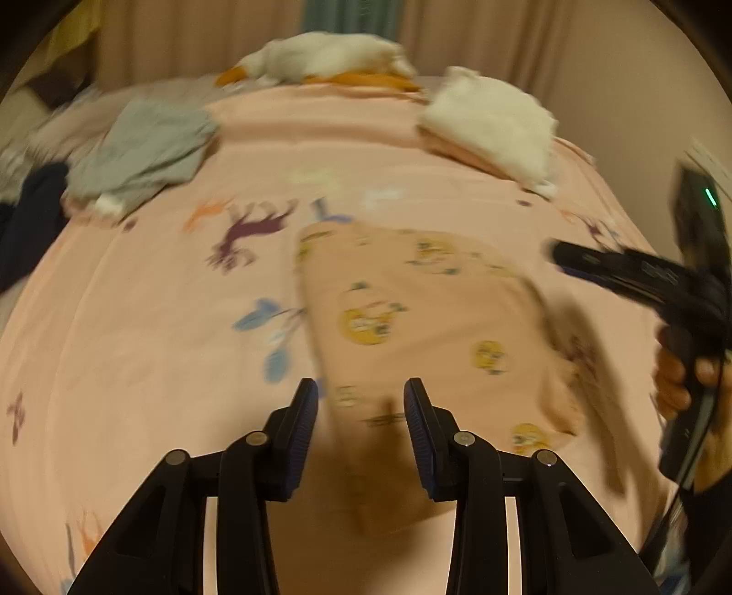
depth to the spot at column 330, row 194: 0.337 m
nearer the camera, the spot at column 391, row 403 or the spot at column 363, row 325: the spot at column 391, row 403
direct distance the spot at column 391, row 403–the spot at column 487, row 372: 0.071 m
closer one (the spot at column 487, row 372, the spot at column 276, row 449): the spot at column 276, row 449
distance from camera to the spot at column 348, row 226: 0.248 m
